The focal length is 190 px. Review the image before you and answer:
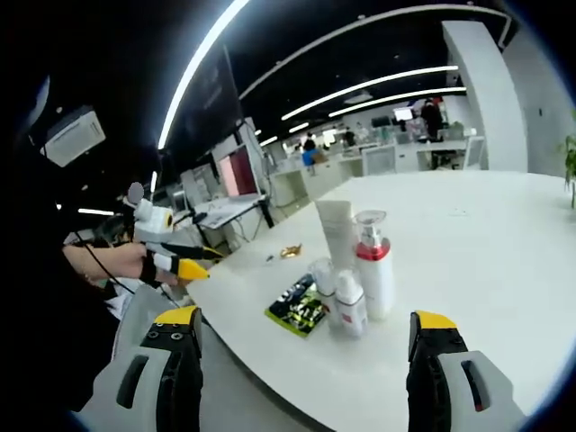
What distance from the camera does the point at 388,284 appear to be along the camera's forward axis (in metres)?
0.223

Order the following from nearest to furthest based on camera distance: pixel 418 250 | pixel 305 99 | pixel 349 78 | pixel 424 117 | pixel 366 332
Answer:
pixel 366 332
pixel 418 250
pixel 424 117
pixel 349 78
pixel 305 99

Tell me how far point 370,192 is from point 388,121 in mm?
4704

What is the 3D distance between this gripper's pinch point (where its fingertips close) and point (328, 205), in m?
0.140

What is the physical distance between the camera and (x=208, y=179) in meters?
4.339

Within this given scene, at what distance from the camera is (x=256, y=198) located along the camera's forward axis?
0.802 m

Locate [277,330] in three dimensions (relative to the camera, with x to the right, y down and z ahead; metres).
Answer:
(-0.038, 0.186, 0.293)

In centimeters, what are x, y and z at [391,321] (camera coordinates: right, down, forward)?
(13.9, 14.8, 23.7)

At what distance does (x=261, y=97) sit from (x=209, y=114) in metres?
4.096

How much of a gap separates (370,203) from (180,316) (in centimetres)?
73.1

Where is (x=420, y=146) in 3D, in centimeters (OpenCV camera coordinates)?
(176.2, -113.1, 218.9)

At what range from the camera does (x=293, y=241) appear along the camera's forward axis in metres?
0.617

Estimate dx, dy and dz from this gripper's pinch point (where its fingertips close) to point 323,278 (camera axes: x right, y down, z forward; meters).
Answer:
(0.018, 0.012, 0.100)

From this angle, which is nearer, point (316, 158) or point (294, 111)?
point (316, 158)

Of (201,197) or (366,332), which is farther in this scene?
(201,197)

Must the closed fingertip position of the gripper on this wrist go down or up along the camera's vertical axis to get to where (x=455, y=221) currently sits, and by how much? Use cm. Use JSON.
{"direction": "up", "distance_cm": 6.1}

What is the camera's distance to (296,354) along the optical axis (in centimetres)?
23.8

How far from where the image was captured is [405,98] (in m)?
3.686

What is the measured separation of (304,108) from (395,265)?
17.406ft

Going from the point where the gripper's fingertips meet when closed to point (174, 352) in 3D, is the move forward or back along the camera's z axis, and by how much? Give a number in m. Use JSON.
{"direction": "back", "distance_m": 0.074}

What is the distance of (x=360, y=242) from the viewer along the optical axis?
0.722 ft

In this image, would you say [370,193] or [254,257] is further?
[370,193]

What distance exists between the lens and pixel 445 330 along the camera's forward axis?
2.53 inches

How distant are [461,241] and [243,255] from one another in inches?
25.75

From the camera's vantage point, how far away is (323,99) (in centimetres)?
429.2

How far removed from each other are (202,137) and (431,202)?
1048mm

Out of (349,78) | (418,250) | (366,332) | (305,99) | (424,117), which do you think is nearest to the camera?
(366,332)
